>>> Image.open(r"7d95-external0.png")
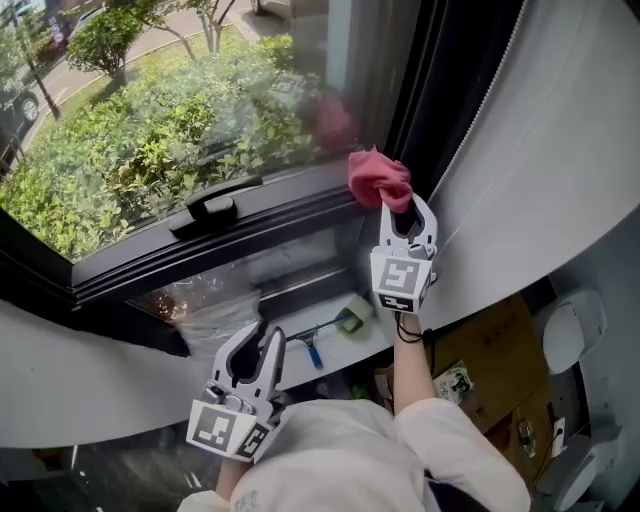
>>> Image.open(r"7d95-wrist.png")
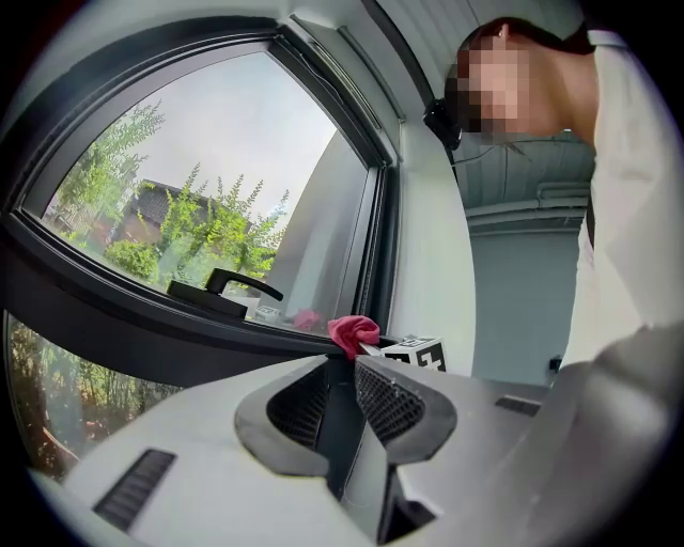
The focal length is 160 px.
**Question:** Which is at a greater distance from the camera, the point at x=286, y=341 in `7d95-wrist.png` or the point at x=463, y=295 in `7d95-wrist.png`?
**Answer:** The point at x=463, y=295 in `7d95-wrist.png`.

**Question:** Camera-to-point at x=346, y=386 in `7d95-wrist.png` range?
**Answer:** 39.6 cm.

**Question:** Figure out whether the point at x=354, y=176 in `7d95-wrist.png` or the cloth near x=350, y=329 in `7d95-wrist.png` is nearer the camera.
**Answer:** The cloth near x=350, y=329 in `7d95-wrist.png`.

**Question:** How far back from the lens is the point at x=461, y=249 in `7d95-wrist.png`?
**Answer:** 37.9 cm.

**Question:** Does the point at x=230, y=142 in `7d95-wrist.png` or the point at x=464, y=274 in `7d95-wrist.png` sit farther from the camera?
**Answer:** The point at x=464, y=274 in `7d95-wrist.png`.

